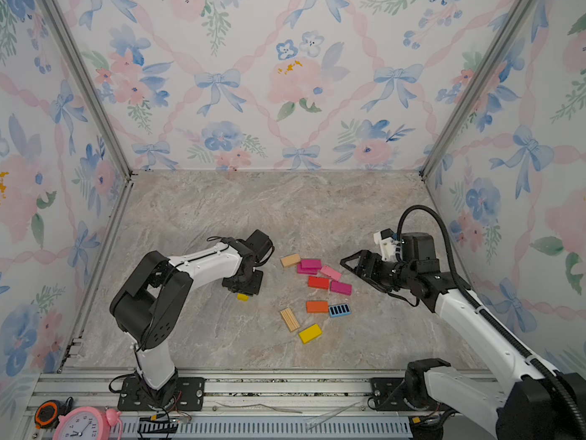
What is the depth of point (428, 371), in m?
0.650
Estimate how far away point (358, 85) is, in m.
1.005
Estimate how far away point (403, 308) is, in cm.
89.8
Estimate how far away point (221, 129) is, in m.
1.128
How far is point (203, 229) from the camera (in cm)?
106.9
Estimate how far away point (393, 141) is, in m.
1.166
